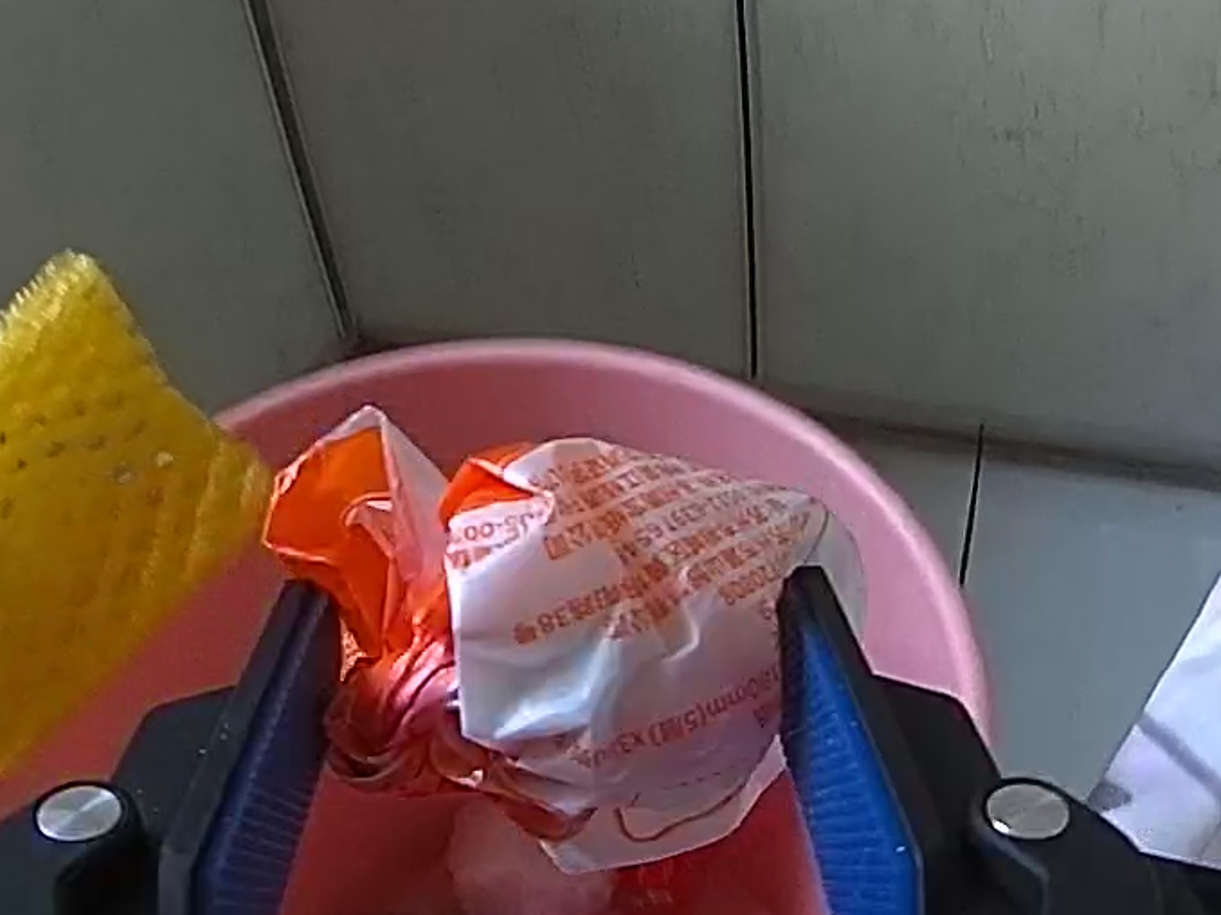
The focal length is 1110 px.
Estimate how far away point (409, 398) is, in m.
0.306
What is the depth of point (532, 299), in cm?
93.0
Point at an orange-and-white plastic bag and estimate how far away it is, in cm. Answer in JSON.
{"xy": [562, 620], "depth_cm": 10.4}
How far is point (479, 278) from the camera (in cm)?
93.5
